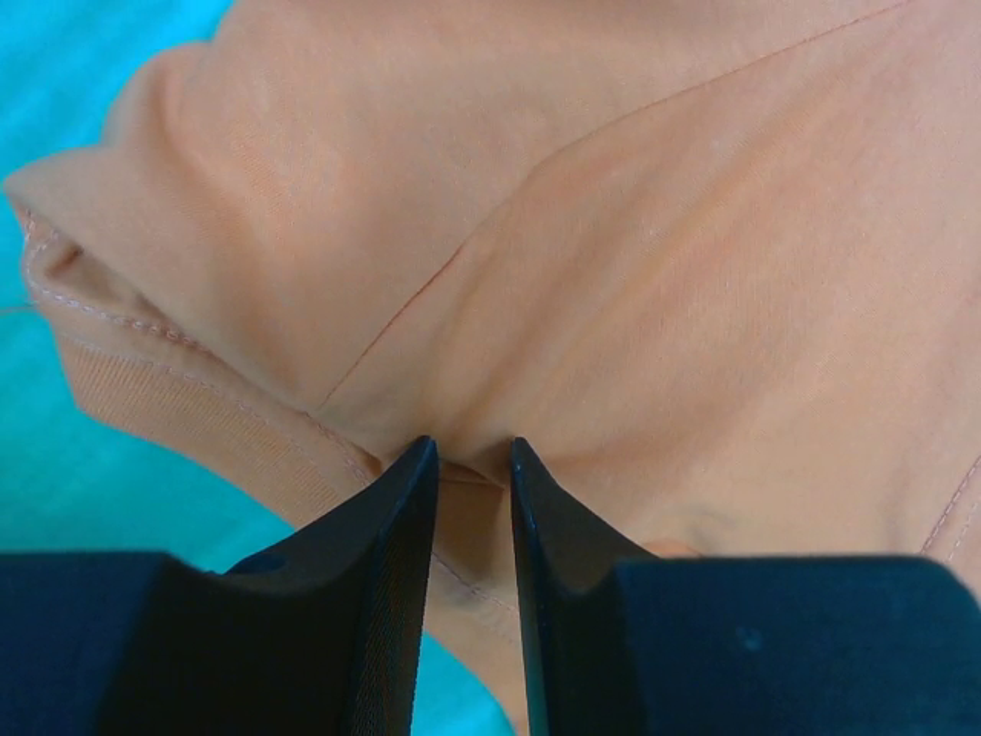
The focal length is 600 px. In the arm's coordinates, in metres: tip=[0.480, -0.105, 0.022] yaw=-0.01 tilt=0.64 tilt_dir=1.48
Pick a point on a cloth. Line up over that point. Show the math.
Cloth: pixel (659, 238)
Spot straight below the gripper: (471, 441)
Gap right in the picture: about 0.044 m
Gap up in the picture: about 0.049 m
Picture right, in the arm's axes = (cos(yaw), sin(yaw)) = (cos(-0.01), sin(-0.01)) = (1.000, -0.010)
Picture up, in the arm's axes = (-sin(yaw), cos(yaw)) = (0.010, 1.000)
Move = gap right * picture right + gap up * picture up = 0.044 * (1.000, -0.010) + 0.049 * (0.010, 1.000) = (0.044, 0.049) m
Target = tip + move = (0.480, -0.105) + (0.044, 0.049) = (0.524, -0.056) m
Distance to move = sqrt(0.044^2 + 0.049^2) = 0.066 m
Lined up before the move (within 0.02 m)? 0.066 >= 0.02, so no
